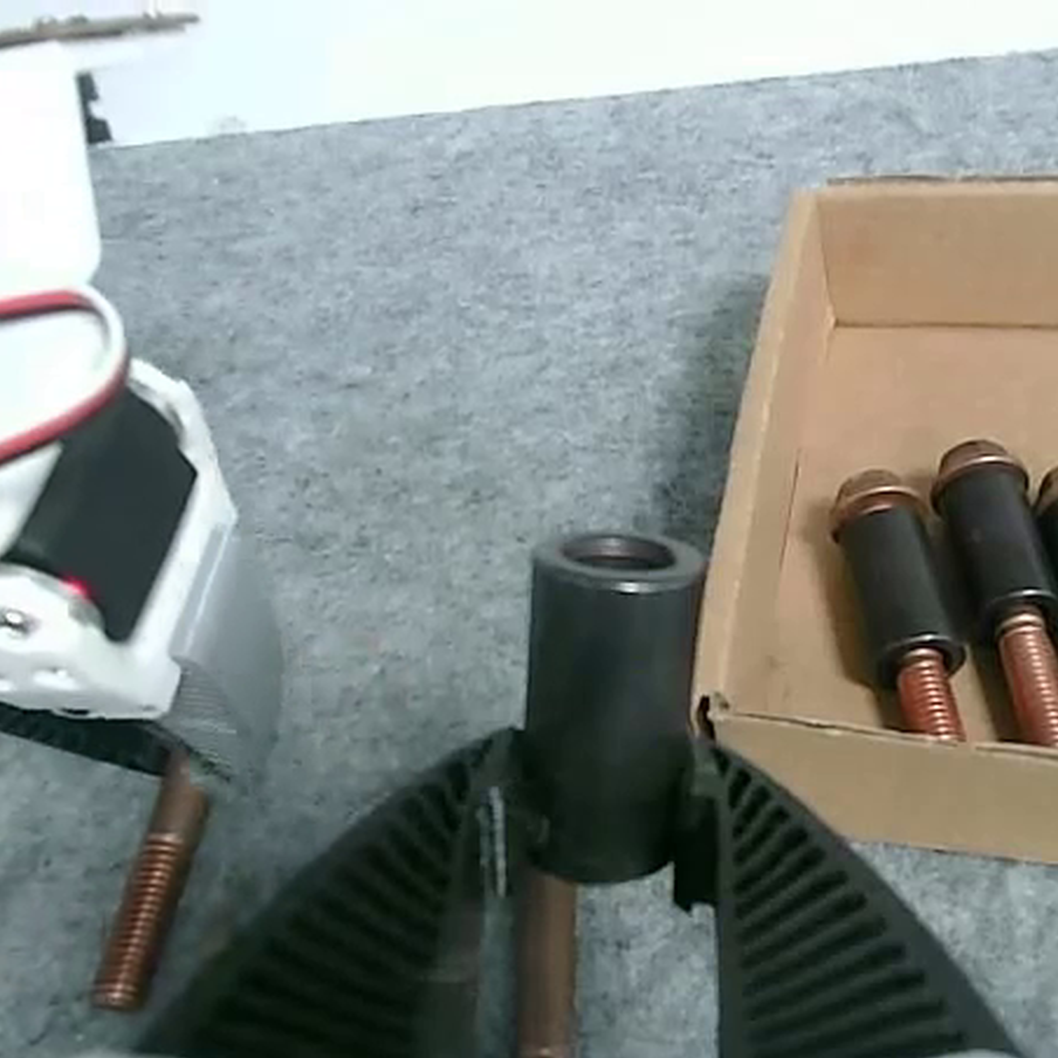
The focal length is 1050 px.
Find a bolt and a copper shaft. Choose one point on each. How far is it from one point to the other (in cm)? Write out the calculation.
Bolt: at (981, 492), depth ≈ 21.7 cm
Copper shaft: at (157, 876), depth ≈ 19.0 cm
Offset in the image plane ≈ 17.1 cm
Depth offset = 21.7 - 19.0 = 2.7 cm
Straight-line distance = √(offset in the image plane² + depth offset²) = √(17.1² + 2.7²) = 17.3 cm
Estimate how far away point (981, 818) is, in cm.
17.2
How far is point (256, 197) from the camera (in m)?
0.370
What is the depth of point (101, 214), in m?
0.375
